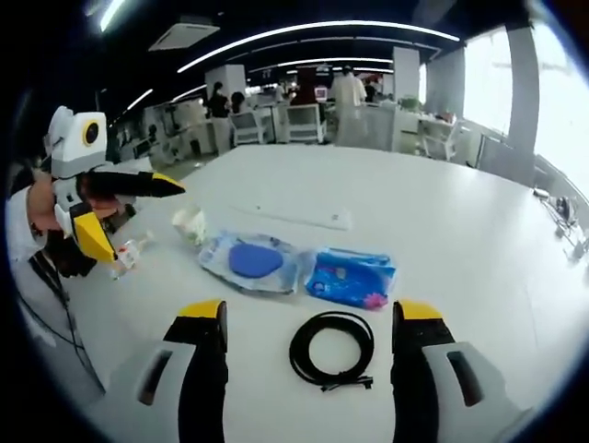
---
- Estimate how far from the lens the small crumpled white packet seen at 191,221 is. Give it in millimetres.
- 339 millimetres
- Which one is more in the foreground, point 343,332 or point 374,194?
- Point 343,332
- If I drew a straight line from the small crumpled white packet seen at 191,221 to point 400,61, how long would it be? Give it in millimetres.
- 5996 millimetres
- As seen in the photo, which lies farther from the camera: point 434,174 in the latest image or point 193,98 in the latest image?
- Point 193,98 in the latest image
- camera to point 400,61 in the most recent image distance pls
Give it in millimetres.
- 3578 millimetres
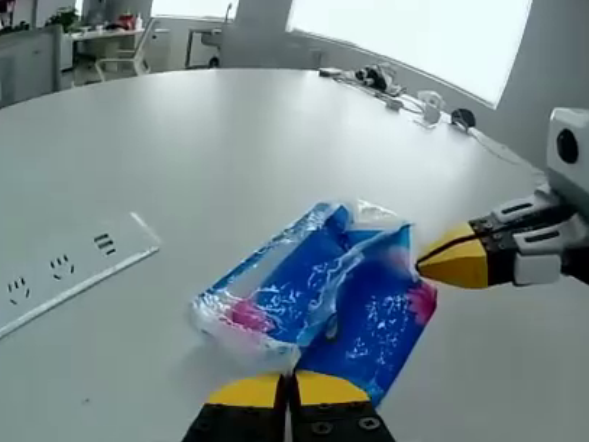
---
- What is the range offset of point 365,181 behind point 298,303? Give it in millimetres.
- 253 millimetres
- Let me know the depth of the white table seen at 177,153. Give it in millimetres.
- 348 millimetres
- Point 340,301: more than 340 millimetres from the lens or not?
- Nope
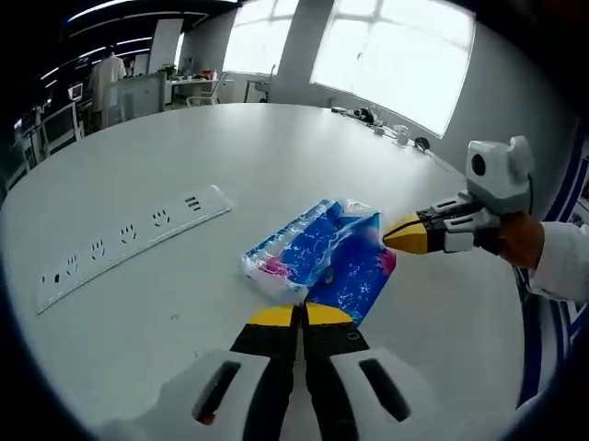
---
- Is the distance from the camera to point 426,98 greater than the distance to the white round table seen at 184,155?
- Yep
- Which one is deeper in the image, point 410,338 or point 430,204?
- Point 430,204
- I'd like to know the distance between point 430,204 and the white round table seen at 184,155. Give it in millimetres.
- 504 millimetres
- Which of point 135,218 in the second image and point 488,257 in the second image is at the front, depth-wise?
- Point 488,257 in the second image
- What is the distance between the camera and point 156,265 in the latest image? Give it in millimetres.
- 129 millimetres
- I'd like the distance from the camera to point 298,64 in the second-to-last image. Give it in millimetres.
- 2273 millimetres
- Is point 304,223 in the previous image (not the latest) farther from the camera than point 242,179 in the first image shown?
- Nope
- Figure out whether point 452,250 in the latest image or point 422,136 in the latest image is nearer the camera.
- Point 452,250 in the latest image
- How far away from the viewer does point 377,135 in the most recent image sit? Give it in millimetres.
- 837 millimetres
